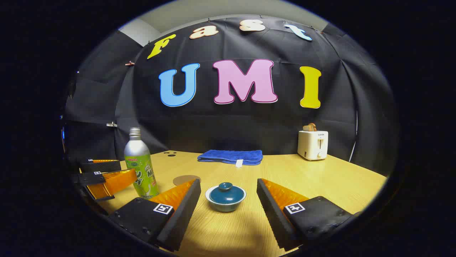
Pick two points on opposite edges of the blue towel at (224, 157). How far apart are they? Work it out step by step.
Real size ≈ 35.3 cm
Edges: (197, 157), (262, 157)
Apparent size = 262 - 197 = 65 px
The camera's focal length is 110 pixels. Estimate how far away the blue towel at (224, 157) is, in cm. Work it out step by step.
Distance from the camera = focal length × real size / apparent size = 110 × 35.3 / 65 = 59.7 cm
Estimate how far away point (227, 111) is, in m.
0.660
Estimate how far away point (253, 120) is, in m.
0.650
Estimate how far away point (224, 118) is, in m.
0.674
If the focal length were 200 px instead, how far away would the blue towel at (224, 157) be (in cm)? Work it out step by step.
Distance from the camera = focal length × real size / apparent size = 200 × 35.3 / 65 = 108.6 cm
